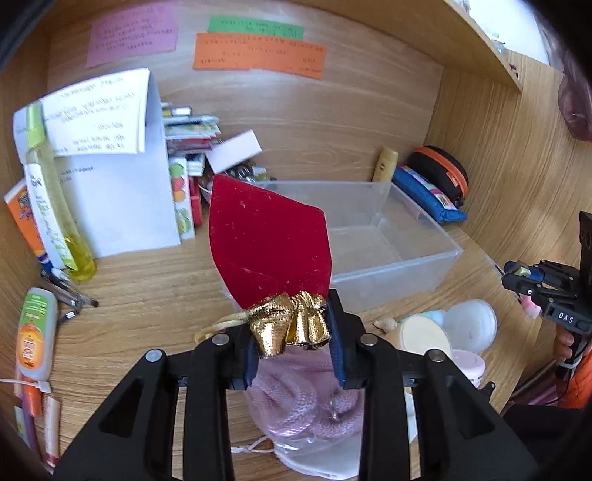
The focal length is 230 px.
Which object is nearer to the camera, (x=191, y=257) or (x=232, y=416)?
(x=232, y=416)

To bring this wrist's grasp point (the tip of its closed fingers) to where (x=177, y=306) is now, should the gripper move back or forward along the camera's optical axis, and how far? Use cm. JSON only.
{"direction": "forward", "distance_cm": 7.1}

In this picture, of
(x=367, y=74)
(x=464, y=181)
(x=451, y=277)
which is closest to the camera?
(x=451, y=277)

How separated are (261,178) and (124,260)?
22.2 centimetres

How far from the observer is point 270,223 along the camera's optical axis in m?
0.118

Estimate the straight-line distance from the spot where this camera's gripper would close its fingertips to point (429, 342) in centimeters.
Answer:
10.5

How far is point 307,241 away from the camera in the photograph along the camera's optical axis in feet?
0.397

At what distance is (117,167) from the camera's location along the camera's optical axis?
6.99 inches

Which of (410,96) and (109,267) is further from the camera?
(410,96)

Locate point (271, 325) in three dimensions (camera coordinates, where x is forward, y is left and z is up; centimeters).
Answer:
(8.5, 0.9, -3.4)

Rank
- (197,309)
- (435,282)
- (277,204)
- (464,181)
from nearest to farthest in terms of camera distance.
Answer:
(277,204), (197,309), (435,282), (464,181)

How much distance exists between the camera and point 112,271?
21.2 centimetres

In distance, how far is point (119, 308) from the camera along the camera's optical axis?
18.0cm

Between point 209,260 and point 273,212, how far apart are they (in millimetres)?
168

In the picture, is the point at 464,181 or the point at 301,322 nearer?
the point at 301,322

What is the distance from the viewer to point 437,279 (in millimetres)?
247

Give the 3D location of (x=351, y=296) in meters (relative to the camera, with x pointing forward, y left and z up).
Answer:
(0.199, -0.051, -0.052)

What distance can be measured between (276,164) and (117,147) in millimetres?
288

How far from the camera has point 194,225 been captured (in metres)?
0.301

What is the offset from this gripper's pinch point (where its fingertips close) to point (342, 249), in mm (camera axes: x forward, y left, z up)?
(177, -65, 20)

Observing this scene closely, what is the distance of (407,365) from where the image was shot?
65 millimetres

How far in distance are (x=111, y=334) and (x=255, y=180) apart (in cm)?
26.6

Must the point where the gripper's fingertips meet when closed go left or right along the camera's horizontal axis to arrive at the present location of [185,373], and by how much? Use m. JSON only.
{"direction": "left", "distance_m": 0.039}

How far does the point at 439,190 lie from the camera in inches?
15.51

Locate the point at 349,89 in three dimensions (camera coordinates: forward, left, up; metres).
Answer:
(0.342, -0.099, 0.273)

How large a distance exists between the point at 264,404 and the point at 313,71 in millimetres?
422
